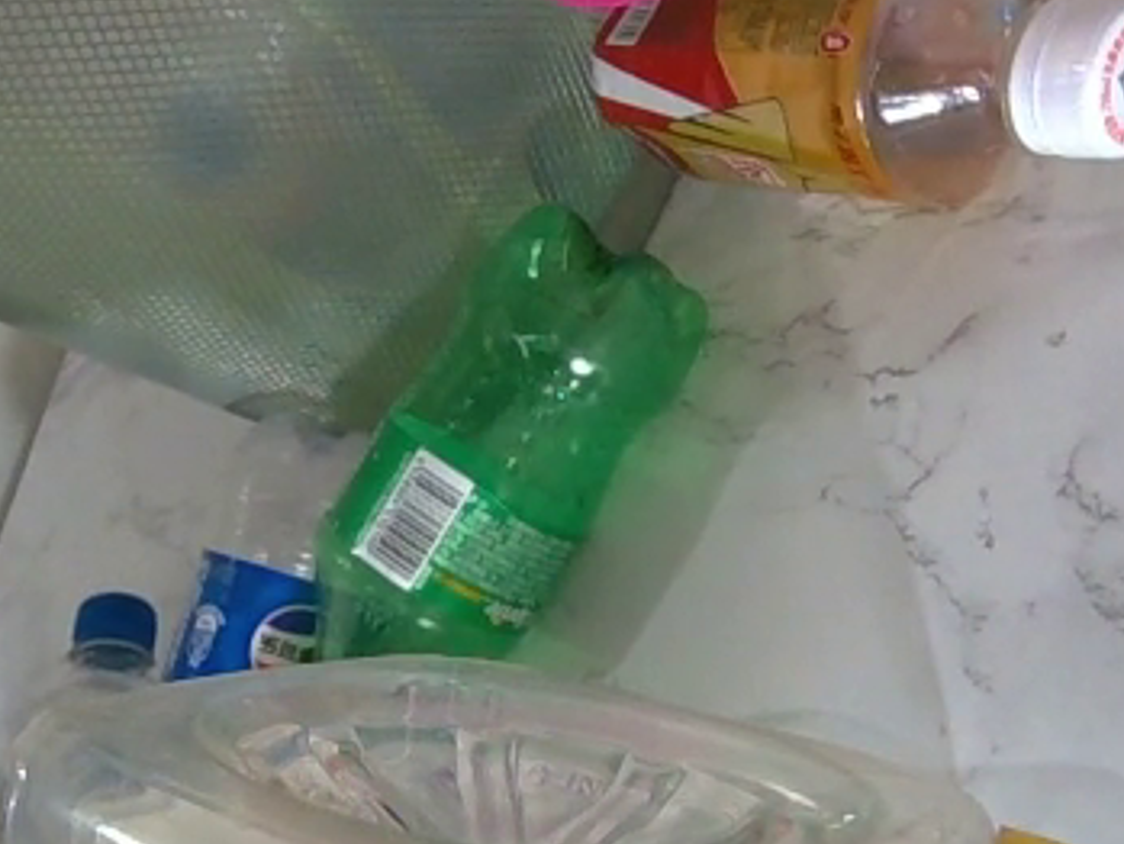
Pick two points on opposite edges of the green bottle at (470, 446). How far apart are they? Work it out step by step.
Physical span ≈ 5.7 cm
Edges: (399, 403), (591, 521)
Span in the image = √((591 − 399)² + (521 − 403)²) = 225 px
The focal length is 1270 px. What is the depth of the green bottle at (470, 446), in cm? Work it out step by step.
Depth = focal length × physical span / span in the image = 1270 × 5.7 / 225 = 32.2 cm
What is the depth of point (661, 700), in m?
0.30
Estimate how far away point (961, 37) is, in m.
0.25
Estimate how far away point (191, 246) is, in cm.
32.4
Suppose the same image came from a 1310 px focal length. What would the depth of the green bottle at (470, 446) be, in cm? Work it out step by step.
Depth = focal length × physical span / span in the image = 1310 × 5.7 / 225 = 33.2 cm
